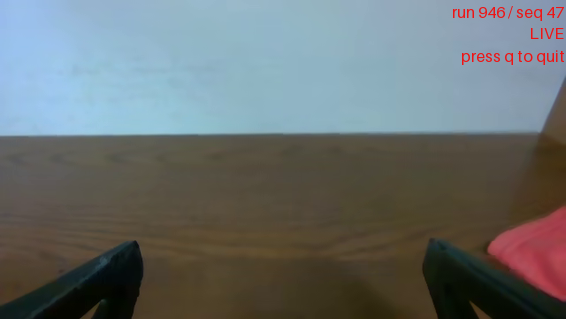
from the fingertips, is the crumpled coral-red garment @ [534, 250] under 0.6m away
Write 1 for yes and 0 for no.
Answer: 1
